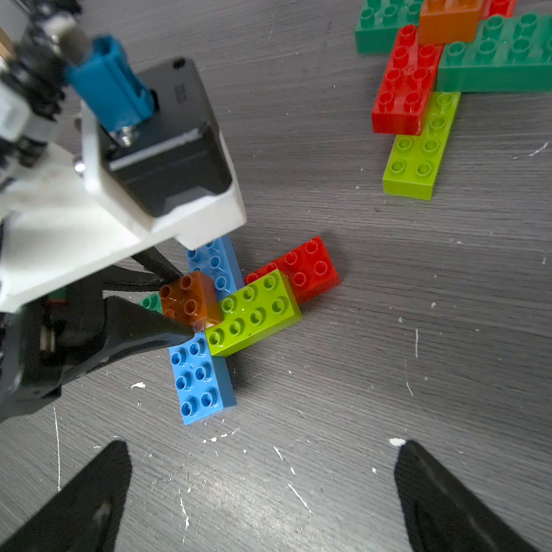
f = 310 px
If this photo were printed on thin paper and viewed through the back against a light, would the blue brick at <203, 384> appear to the left or right of the lime brick at <417, 152>?
right
In a horizontally flipped, selfie-style version of this photo, is the orange brick at <190, 305> on the right or left?
right
Suppose the blue brick at <203, 384> and the lime brick at <417, 152> swapped spots. In the image, which side of the lime brick at <417, 152> would the blue brick at <203, 384> then be on: left or right?
right
To remove the orange brick at <190, 305> from the shot by discarding one half, left or right, which half goes?
left
